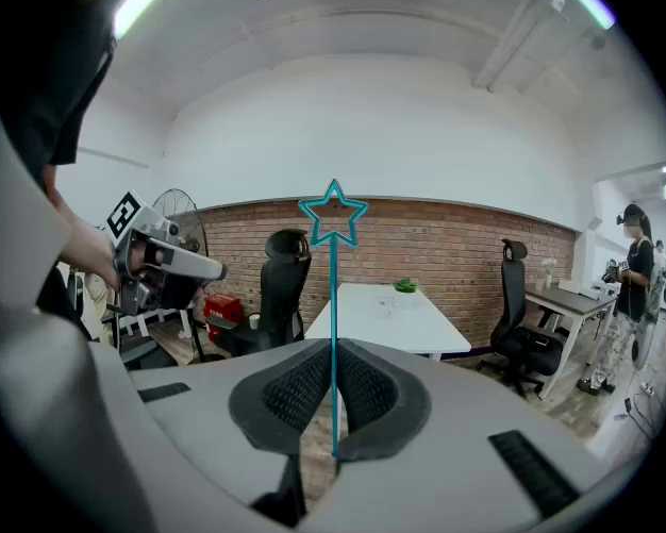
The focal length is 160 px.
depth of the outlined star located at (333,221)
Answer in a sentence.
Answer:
The distance from the camera to the outlined star located at (333,221) is 1291 mm.
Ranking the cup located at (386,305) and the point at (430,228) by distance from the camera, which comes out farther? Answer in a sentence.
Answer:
Of the pair the cup located at (386,305) and the point at (430,228), the one farther out is the point at (430,228).
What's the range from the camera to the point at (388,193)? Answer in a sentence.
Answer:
The z-distance from the camera to the point at (388,193) is 1063 mm.
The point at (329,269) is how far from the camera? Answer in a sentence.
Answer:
The distance from the camera to the point at (329,269) is 1346 mm.
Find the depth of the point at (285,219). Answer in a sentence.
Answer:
The point at (285,219) lies at roughly 1359 mm from the camera.
